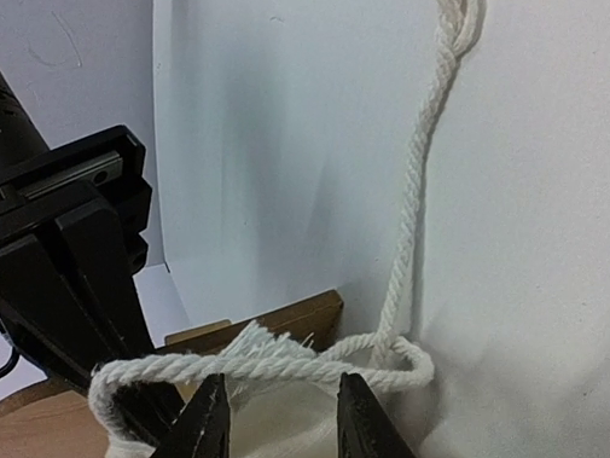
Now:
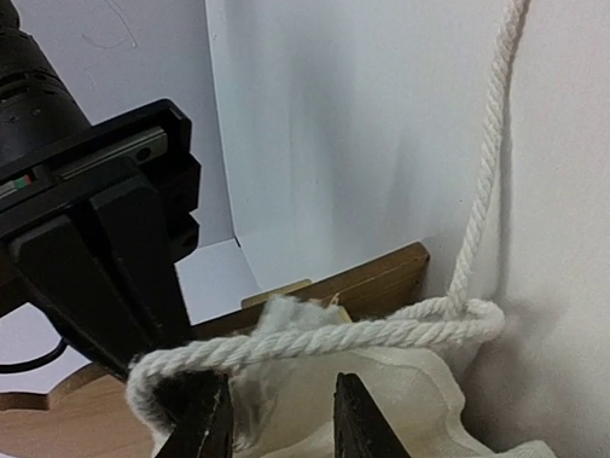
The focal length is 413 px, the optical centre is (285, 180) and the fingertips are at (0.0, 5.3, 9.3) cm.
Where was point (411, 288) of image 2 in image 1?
[327, 331]
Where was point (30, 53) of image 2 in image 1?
out of view
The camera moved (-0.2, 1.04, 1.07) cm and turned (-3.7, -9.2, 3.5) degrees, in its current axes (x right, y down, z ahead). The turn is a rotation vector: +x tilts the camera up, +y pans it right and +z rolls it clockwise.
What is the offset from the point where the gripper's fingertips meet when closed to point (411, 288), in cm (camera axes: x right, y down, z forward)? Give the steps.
In image 1: (327, 331)
Lens distortion: too large to triangulate
Depth by eye ≈ 20.0 cm
Right of the camera ≈ 6.5 cm
Down from the camera ≈ 5.5 cm
From the fingertips = (right, down, depth) - fingertips = (6.5, 5.5, 20.0) - (0.0, 5.3, 9.3) = (6.5, 0.2, 10.7) cm
If I closed now, would that point be between the fingertips? no
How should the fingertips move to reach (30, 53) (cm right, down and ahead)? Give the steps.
In image 1: out of view, so can't triangulate
Depth by eye ≈ 16.0 cm
Right of the camera ≈ -11.8 cm
Down from the camera ≈ -5.9 cm
From the fingertips = (right, down, depth) - fingertips = (-11.8, -5.9, 16.0) - (0.0, 5.3, 9.3) = (-11.8, -11.2, 6.7) cm
If I closed now, would that point be between the fingertips? no
